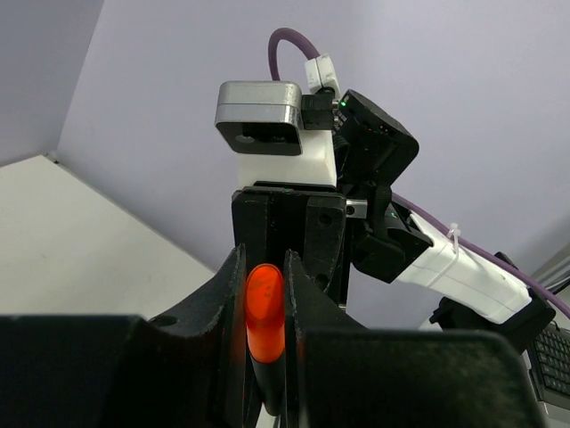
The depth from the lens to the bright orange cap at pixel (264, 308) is 12.6 cm.
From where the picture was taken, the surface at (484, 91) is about 60.5 cm away.
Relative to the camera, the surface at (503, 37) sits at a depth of 56.8 cm.
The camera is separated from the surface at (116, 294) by 62.1 cm.
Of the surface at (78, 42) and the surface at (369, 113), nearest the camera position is the surface at (369, 113).
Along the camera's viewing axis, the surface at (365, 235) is 28.4 cm out.
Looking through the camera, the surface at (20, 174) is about 69.7 cm away.
